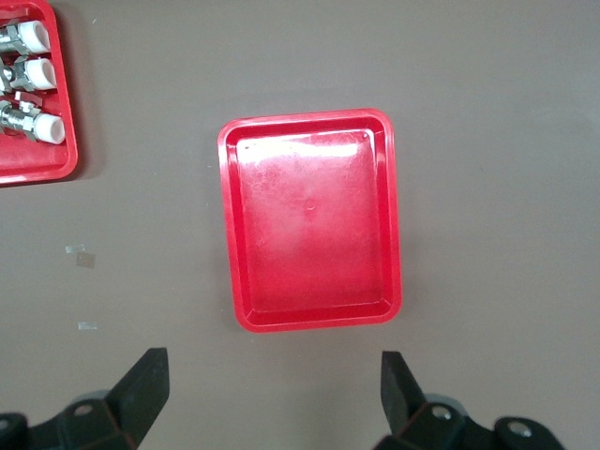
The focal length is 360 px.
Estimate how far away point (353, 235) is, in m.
0.584
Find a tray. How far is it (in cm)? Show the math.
Position in the image: (314, 220)
Edges: (303, 114), (320, 327)
Size in pixels = √((320 - 303)² + (327 - 114)²) = 214 px
Physical size ≈ 32.8 cm
Distance = focal length × physical size / size in pixels = 360 × 32.8 / 214 = 55.2 cm
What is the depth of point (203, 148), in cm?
57.1
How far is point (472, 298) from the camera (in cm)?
59.7
